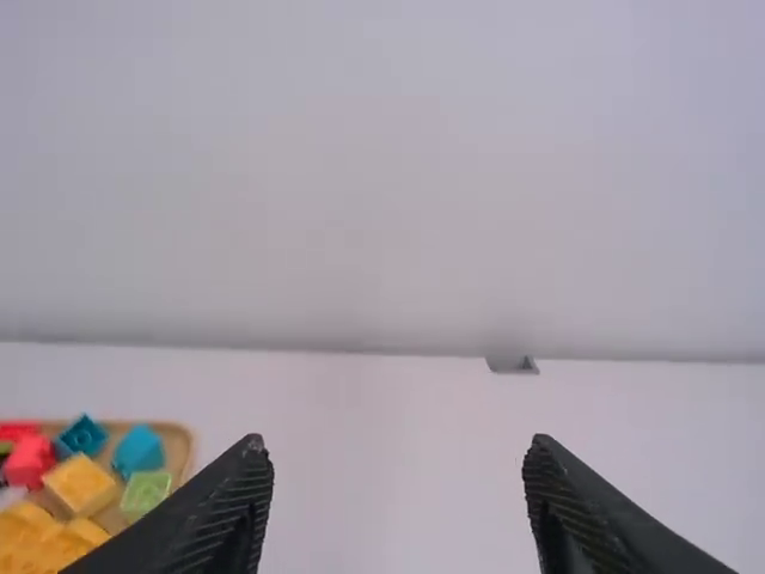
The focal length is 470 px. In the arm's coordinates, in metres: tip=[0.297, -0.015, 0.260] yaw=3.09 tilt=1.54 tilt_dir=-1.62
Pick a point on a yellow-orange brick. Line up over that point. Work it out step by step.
Yellow-orange brick: at (83, 486)
Going straight down, the gripper lands: below the picture
Error right in the picture ≈ -0.222 m
Error up in the picture ≈ 0.188 m
Picture right, in the arm's axes = (cos(yaw), sin(yaw)) = (cos(3.09), sin(3.09)) = (-0.999, 0.052)
Picture up, in the arm's axes = (-sin(yaw), cos(yaw)) = (-0.052, -0.999)
Move = error right × picture right + error up × picture up = -0.222 × (-0.999, 0.052) + 0.188 × (-0.052, -0.999) = (0.212, -0.199) m
Goal = tip + move = (0.297, -0.015) + (0.212, -0.199) = (0.509, -0.214) m
Length of the move = √(0.212² + (-0.199)²) = 0.291 m
Lined up to begin with (within 0.02 m)? 0.291 ≥ 0.02, so no
